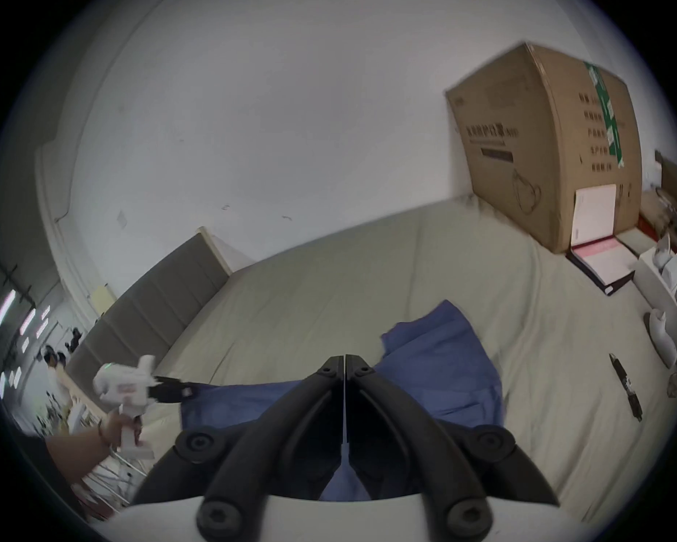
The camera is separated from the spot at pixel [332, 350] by 398 mm.
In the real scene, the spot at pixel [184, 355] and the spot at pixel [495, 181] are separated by 1341 mm, point to point.
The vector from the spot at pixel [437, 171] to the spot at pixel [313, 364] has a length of 906 mm.
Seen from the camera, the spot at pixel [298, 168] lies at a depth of 895 mm.
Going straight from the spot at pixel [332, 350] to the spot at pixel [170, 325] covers 936 mm.
